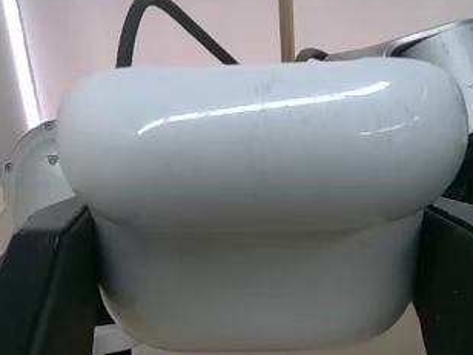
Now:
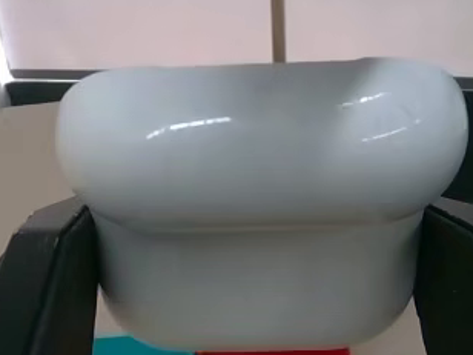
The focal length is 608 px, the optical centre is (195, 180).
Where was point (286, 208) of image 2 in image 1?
moved
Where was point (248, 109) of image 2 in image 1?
moved
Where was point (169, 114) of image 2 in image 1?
moved
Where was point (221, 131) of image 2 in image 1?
moved
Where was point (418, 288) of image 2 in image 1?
on the gripper
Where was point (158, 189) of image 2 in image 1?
moved
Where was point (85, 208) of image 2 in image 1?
on the gripper
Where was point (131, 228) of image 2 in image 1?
on the gripper
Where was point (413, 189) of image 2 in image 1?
on the gripper
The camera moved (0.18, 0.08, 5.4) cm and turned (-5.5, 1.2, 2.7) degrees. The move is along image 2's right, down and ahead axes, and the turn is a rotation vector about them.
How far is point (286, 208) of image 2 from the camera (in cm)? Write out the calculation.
Same point in image 1: it moved, so can't triangulate
Depth by eye ≈ 7.9 cm
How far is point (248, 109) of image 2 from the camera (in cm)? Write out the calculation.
Same point in image 1: it moved, so can't triangulate
Depth by eye ≈ 7.8 cm
